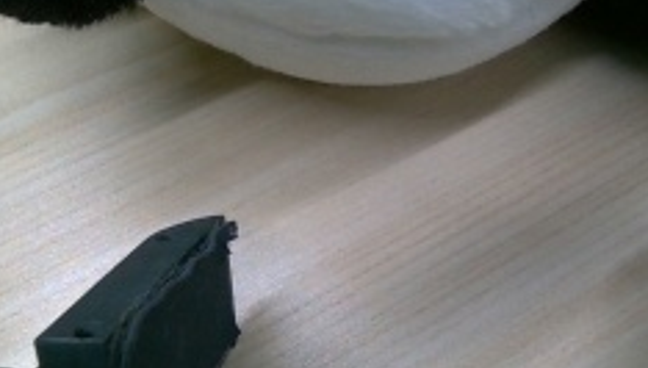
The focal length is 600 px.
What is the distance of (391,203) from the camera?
117mm

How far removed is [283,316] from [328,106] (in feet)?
0.155

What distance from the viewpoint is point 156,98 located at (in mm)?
137

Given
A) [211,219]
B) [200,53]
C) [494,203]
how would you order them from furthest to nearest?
[200,53] > [494,203] > [211,219]

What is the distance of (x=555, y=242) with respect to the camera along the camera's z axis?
10.8 centimetres

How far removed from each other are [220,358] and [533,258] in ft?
0.189

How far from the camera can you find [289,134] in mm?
128

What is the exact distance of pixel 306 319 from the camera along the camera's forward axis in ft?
0.349

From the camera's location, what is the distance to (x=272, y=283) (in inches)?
4.37

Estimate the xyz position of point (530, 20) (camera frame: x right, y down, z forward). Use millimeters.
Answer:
(33, -26, 94)

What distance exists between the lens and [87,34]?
0.150 m

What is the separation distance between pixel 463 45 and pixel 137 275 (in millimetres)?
58

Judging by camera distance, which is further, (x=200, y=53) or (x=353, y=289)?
(x=200, y=53)

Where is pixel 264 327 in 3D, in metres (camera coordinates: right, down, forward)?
(-0.010, 0.025, 0.107)

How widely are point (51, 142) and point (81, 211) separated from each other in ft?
0.065

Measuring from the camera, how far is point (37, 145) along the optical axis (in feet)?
0.440

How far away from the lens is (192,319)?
0.258ft

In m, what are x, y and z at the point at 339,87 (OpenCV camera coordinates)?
(0.004, -0.021, 0.134)

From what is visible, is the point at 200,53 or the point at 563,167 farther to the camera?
the point at 200,53

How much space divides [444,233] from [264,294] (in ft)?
0.115

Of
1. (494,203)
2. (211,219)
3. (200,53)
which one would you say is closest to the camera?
(211,219)

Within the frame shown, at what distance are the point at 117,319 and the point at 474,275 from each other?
0.064 metres
